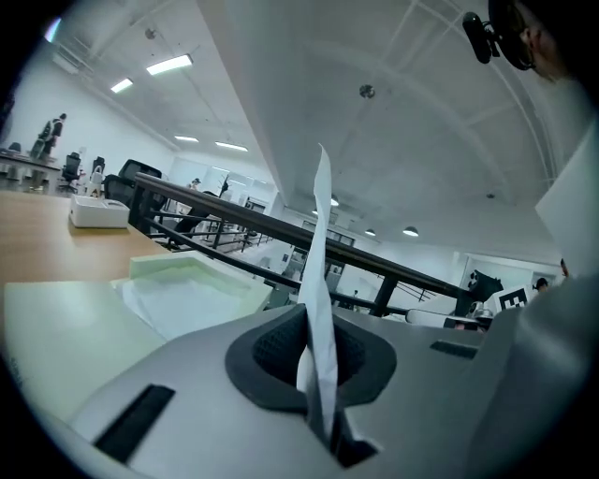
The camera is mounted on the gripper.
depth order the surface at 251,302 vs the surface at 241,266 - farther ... The surface at 241,266.
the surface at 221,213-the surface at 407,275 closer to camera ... The surface at 221,213.
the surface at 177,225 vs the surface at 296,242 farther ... The surface at 177,225.
